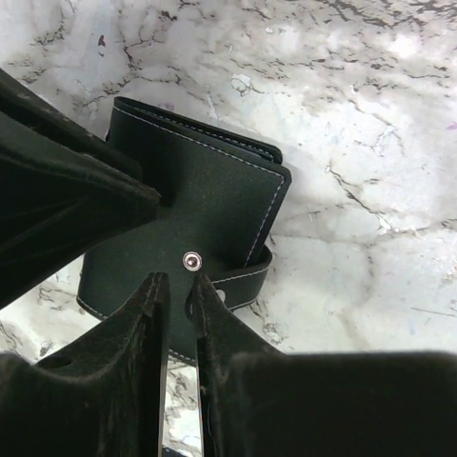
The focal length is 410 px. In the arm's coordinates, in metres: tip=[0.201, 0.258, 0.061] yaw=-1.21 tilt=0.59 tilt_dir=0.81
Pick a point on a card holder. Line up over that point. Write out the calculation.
Card holder: at (218, 176)
Spot straight below the gripper: (202, 252)
Error right in the picture ≈ 0.007 m
Error up in the picture ≈ 0.033 m
Picture right, in the arm's axes = (cos(yaw), sin(yaw)) = (cos(-1.21), sin(-1.21)) = (0.353, -0.936)
Picture up, in the arm's axes = (-sin(yaw), cos(yaw)) = (0.936, 0.353)
Move = error right · picture right + error up · picture up = 0.007 · (0.353, -0.936) + 0.033 · (0.936, 0.353) = (0.033, 0.005) m
New position = tip + move = (0.201, 0.258) + (0.033, 0.005) = (0.234, 0.263) m
Distance to move = √(0.033² + 0.005²) = 0.033 m
Lined up before moving (within 0.02 m)? 0.033 ≥ 0.02, so no
